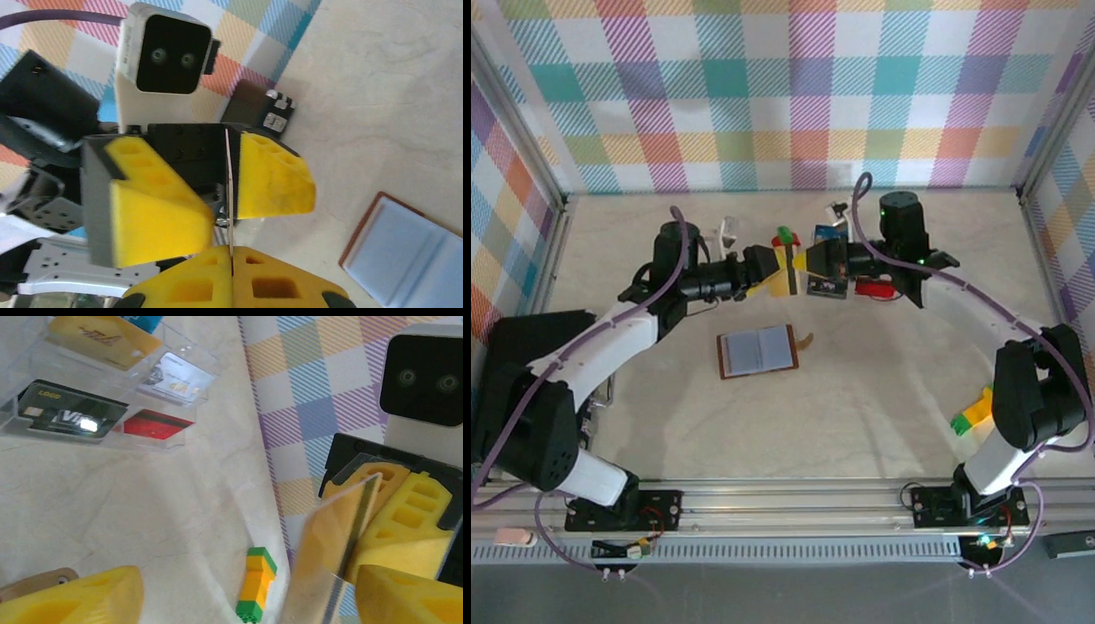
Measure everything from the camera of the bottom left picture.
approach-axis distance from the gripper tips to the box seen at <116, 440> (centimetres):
25
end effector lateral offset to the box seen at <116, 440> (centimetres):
14 left
